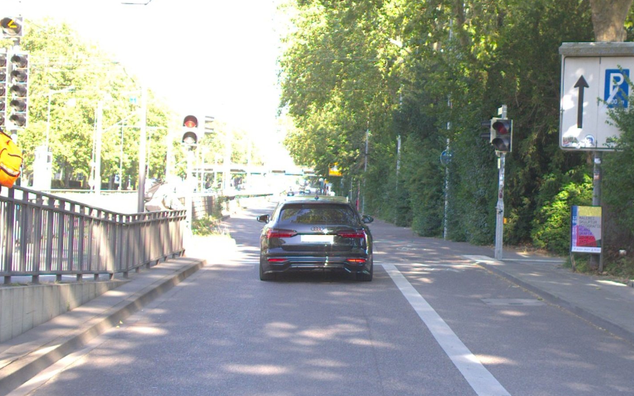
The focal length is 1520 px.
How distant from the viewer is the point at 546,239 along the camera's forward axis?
128ft

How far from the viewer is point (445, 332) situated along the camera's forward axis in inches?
682

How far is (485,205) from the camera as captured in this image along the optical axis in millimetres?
43340

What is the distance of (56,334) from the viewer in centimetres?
1524

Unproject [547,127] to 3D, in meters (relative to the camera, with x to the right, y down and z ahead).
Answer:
(6.24, -1.92, 41.01)

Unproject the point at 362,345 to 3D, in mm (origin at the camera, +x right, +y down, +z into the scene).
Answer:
(469, 1522, 15689)

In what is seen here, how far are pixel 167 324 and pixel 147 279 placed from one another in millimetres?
5847

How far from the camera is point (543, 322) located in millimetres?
18883

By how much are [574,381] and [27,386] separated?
4.61m

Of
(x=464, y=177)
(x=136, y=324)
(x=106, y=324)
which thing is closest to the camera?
(x=106, y=324)

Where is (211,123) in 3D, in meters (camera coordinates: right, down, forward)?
(-2.43, -1.70, 34.97)

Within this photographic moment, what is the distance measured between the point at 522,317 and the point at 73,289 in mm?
5983

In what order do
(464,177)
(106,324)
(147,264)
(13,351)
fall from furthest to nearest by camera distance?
(464,177), (147,264), (106,324), (13,351)

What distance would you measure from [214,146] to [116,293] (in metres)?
15.4

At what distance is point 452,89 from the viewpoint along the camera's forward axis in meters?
52.1

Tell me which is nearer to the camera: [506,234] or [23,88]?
[23,88]

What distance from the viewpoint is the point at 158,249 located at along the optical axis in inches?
1001

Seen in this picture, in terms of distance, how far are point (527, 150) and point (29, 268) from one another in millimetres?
26096

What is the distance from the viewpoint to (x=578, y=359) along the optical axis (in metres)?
14.7

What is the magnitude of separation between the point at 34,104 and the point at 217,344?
521 inches

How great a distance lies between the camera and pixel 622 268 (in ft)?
94.4

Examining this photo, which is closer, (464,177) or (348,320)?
(348,320)

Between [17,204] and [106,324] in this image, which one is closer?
[17,204]
